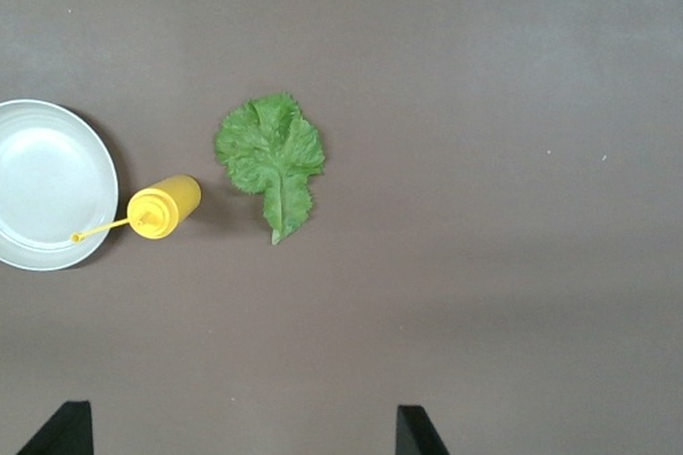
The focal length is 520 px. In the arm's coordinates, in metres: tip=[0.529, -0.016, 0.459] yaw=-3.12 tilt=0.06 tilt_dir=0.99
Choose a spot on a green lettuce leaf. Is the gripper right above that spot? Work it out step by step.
Green lettuce leaf: at (269, 151)
Spot straight below the gripper: (283, 216)
Gap right in the image ≈ -0.015 m
Gap up in the image ≈ 0.074 m
Image right, in the arm's axes = (cos(yaw), sin(yaw)) = (cos(-3.12), sin(-3.12)) = (-1.000, -0.022)
Image up, in the arm's axes = (-sin(yaw), cos(yaw)) = (0.022, -1.000)
Move = gap right · image right + gap up · image up = -0.015 · (-1.000, -0.022) + 0.074 · (0.022, -1.000) = (0.017, -0.074) m
Goal = tip + move = (0.529, -0.016) + (0.017, -0.074) = (0.546, -0.090) m
Length of the move = √(0.017² + (-0.074)²) = 0.076 m
Lined up (within 0.02 m)? 0.076 ≥ 0.02, so no
